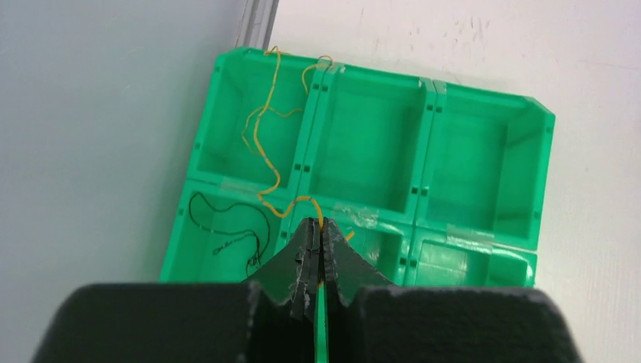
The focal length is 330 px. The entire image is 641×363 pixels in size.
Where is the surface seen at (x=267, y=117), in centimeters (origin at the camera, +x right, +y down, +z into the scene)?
(-6.9, -8.3, 43.7)

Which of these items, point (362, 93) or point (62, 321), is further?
point (362, 93)

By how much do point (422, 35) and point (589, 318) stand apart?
39.8 cm

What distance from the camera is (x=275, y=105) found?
438 mm

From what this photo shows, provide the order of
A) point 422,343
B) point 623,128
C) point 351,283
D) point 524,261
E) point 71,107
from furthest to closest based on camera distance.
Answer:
1. point 623,128
2. point 524,261
3. point 71,107
4. point 351,283
5. point 422,343

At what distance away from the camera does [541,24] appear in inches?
16.88

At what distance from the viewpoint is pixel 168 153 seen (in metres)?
0.402

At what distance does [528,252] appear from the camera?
0.313 meters

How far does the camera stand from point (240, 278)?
0.404 m

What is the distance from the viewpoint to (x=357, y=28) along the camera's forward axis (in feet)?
1.479

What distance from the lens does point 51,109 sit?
0.845 ft

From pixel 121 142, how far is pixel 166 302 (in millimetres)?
352

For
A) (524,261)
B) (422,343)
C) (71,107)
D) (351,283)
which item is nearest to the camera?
(422,343)

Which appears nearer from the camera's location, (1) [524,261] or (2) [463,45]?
(1) [524,261]

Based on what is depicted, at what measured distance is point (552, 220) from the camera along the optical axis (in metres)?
0.392

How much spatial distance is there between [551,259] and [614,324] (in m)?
0.096

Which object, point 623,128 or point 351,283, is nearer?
point 351,283

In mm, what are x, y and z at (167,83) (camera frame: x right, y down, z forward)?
(-172, -110, 376)

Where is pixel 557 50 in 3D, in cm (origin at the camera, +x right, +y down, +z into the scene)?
(30.6, -17.0, 42.2)

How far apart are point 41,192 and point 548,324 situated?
333 mm

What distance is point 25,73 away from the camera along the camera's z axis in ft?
0.775

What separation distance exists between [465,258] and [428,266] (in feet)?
0.146

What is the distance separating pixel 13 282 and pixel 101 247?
7.7 cm
